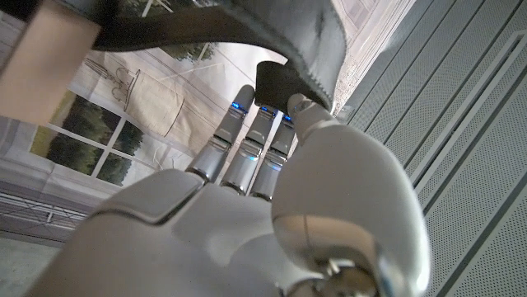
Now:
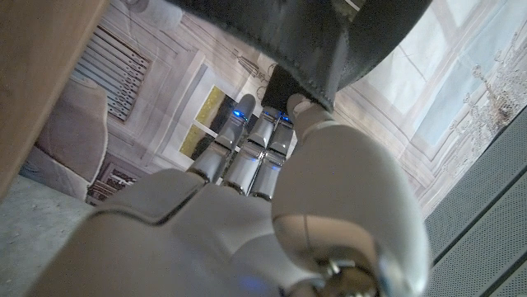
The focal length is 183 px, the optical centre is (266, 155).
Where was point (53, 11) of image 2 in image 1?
out of view
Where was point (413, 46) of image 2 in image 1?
[241, 59]
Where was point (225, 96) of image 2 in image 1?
[76, 97]
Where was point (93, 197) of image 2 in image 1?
out of view
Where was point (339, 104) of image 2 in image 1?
[192, 104]
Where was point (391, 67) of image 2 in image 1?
[225, 75]
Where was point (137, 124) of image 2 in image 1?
out of view
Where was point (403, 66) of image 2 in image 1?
[236, 74]
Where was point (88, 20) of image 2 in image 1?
out of view
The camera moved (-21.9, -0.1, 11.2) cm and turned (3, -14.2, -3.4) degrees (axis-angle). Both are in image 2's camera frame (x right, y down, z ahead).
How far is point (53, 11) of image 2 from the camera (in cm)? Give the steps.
Same point in image 1: out of view, so can't triangulate
Depth ≈ 26.0 cm
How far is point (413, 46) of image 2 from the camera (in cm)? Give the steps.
Same point in image 1: (241, 59)
Lens distortion: small, but non-square pixels can throw off triangulation
Depth ≈ 35.2 cm
